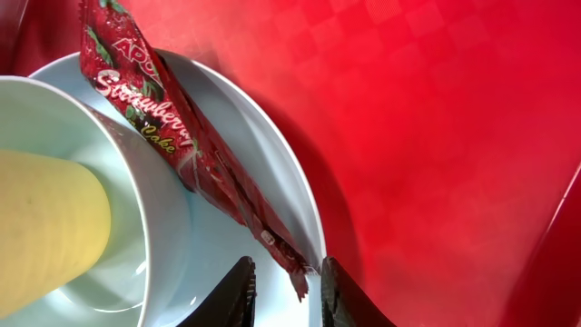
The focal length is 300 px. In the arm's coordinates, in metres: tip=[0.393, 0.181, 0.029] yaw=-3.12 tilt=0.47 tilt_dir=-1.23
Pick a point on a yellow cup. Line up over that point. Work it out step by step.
Yellow cup: pixel (45, 226)
Going straight down, the gripper lands at: (294, 256)
Offset right in the picture ~ -0.086 m
Offset up in the picture ~ 0.012 m
Picture right, in the arm's axes = (cos(yaw), sin(yaw)) = (cos(-3.12), sin(-3.12)) = (-1.000, -0.022)
Picture up, in the arm's axes = (-sin(yaw), cos(yaw)) = (0.022, -1.000)
Move = offset right * picture right + offset up * picture up = -0.086 * (-1.000, -0.022) + 0.012 * (0.022, -1.000) = (0.086, -0.010) m
Goal = tip + move = (0.393, 0.181) + (0.086, -0.010) = (0.479, 0.171) m
Length of the move = sqrt(0.086**2 + (-0.010)**2) = 0.087 m
Lined up to begin with (within 0.02 m)? 0.087 >= 0.02, so no
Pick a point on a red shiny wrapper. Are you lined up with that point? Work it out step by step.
Red shiny wrapper: pixel (196, 149)
Going straight down, the gripper lands at: (294, 256)
Offset right in the picture ~ -0.035 m
Offset up in the picture ~ 0.040 m
Picture right, in the arm's axes = (cos(yaw), sin(yaw)) = (cos(-3.12), sin(-3.12)) = (-1.000, -0.022)
Picture up, in the arm's axes = (-sin(yaw), cos(yaw)) = (0.022, -1.000)
Move = offset right * picture right + offset up * picture up = -0.035 * (-1.000, -0.022) + 0.040 * (0.022, -1.000) = (0.036, -0.039) m
Goal = tip + move = (0.393, 0.181) + (0.036, -0.039) = (0.429, 0.142) m
Length of the move = sqrt(0.036**2 + (-0.039)**2) = 0.053 m
Lined up (within 0.02 m)? 0.053 >= 0.02, so no
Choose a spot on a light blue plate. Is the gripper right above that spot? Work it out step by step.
Light blue plate: pixel (271, 155)
Going straight down, the gripper lands at: (294, 256)
Offset right in the picture ~ -0.010 m
Offset up in the picture ~ 0.038 m
Picture right, in the arm's axes = (cos(yaw), sin(yaw)) = (cos(-3.12), sin(-3.12)) = (-1.000, -0.022)
Picture up, in the arm's axes = (-sin(yaw), cos(yaw)) = (0.022, -1.000)
Move = offset right * picture right + offset up * picture up = -0.010 * (-1.000, -0.022) + 0.038 * (0.022, -1.000) = (0.011, -0.038) m
Goal = tip + move = (0.393, 0.181) + (0.011, -0.038) = (0.404, 0.143) m
Length of the move = sqrt(0.011**2 + (-0.038)**2) = 0.040 m
Lined up (within 0.02 m)? 0.040 >= 0.02, so no
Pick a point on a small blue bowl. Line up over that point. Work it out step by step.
Small blue bowl: pixel (149, 209)
Going straight down, the gripper lands at: (294, 256)
Offset right in the picture ~ -0.042 m
Offset up in the picture ~ 0.021 m
Picture right, in the arm's axes = (cos(yaw), sin(yaw)) = (cos(-3.12), sin(-3.12)) = (-1.000, -0.022)
Picture up, in the arm's axes = (-sin(yaw), cos(yaw)) = (0.022, -1.000)
Move = offset right * picture right + offset up * picture up = -0.042 * (-1.000, -0.022) + 0.021 * (0.022, -1.000) = (0.042, -0.020) m
Goal = tip + move = (0.393, 0.181) + (0.042, -0.020) = (0.435, 0.161) m
Length of the move = sqrt(0.042**2 + (-0.020)**2) = 0.047 m
Lined up to begin with (within 0.02 m)? 0.047 >= 0.02, so no
